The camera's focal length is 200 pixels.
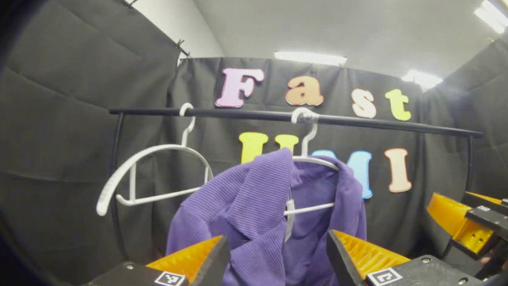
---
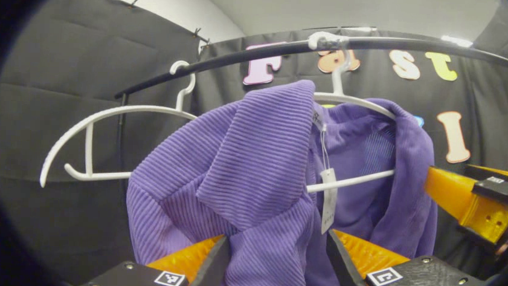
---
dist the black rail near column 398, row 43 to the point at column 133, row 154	0.998 meters
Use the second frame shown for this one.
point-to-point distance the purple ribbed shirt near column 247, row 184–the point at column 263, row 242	0.047 meters
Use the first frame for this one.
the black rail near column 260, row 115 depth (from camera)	0.352 meters
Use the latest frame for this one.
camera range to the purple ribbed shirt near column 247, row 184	0.126 meters
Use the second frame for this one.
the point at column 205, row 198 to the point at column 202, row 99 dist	1.028 meters
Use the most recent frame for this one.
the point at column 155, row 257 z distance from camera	0.099 meters
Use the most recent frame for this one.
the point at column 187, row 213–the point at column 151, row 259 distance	0.052 meters
